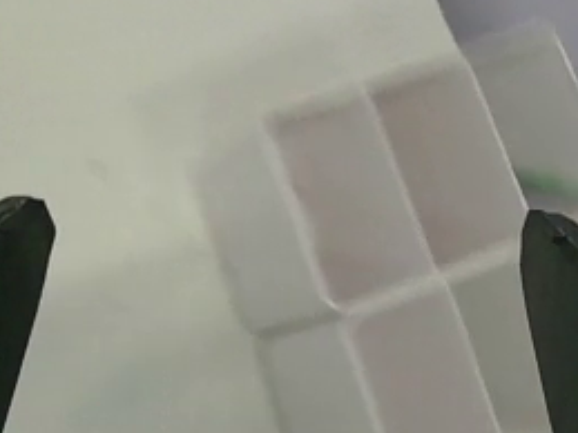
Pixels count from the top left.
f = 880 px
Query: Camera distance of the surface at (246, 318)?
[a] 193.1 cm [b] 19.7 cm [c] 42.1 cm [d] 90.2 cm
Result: [c] 42.1 cm
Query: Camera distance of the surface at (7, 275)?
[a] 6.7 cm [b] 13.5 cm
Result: [b] 13.5 cm
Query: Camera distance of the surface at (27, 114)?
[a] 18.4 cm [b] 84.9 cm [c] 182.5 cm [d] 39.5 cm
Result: [d] 39.5 cm
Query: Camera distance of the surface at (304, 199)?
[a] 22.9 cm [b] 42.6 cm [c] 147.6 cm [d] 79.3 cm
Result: [b] 42.6 cm
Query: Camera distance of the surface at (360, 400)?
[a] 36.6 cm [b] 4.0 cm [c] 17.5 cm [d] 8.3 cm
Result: [a] 36.6 cm
